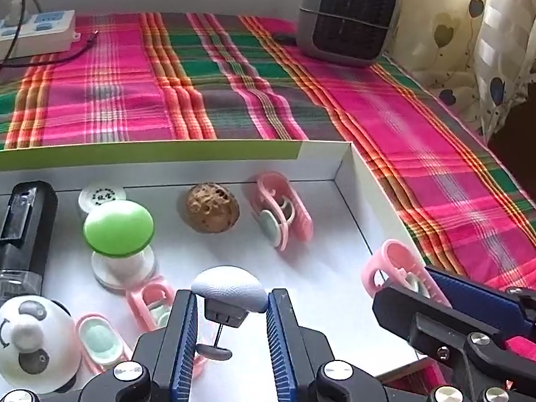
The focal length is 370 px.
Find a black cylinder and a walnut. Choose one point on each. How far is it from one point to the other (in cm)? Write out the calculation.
Black cylinder: pixel (23, 238), depth ≈ 15.7 cm
Walnut: pixel (211, 208), depth ≈ 19.0 cm
Gap across the image ≈ 9.2 cm
Depth gap = 19.0 − 15.7 = 3.3 cm
Straight-line distance = √(gap across the image² + depth gap²) = √(9.2² + 3.3²) = 9.8 cm
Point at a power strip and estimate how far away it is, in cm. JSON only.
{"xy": [44, 37], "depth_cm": 32.2}
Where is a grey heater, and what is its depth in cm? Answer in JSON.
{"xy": [350, 9], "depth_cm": 36.3}
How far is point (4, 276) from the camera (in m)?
0.143
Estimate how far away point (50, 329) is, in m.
0.135
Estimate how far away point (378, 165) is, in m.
0.281
